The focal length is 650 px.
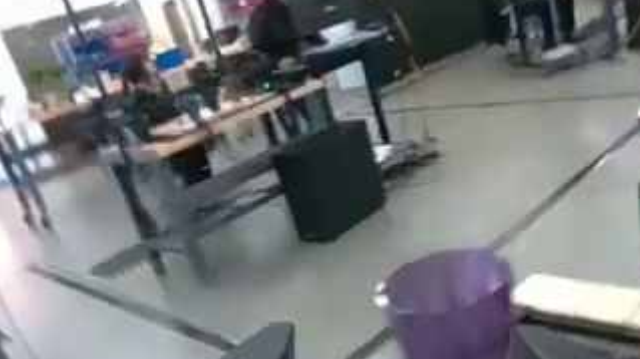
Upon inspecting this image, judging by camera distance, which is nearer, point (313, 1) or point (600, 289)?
point (600, 289)

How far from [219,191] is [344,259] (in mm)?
851

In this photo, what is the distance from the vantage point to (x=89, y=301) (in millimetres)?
3885

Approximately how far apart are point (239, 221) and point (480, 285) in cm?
417.8

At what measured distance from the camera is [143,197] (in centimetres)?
395.2

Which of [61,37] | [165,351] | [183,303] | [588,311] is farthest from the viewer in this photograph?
[61,37]

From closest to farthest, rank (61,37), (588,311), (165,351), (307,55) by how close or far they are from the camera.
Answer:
(588,311)
(165,351)
(307,55)
(61,37)

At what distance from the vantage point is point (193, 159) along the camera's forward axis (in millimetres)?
3727

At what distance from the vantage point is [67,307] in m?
3.87

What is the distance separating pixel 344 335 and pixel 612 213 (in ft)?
4.77

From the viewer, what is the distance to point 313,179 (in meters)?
3.63

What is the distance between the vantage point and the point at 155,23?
5.05 meters

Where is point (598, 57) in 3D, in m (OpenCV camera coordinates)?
(2.418, -1.052, 5.615)

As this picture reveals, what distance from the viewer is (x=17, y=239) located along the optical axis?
5.15 metres

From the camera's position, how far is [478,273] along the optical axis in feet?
1.47

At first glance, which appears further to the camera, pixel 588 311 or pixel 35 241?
pixel 35 241

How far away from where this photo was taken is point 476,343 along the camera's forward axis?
0.39 metres

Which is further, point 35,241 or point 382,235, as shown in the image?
point 35,241

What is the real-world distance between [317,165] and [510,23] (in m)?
3.03

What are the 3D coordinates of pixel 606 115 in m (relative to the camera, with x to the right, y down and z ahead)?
(2.019, -0.447, 4.518)

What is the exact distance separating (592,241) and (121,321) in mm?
2429

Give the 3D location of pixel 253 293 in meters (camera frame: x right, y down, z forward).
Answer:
(-0.342, 0.601, 3.369)

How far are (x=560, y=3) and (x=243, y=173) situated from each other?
3384 mm
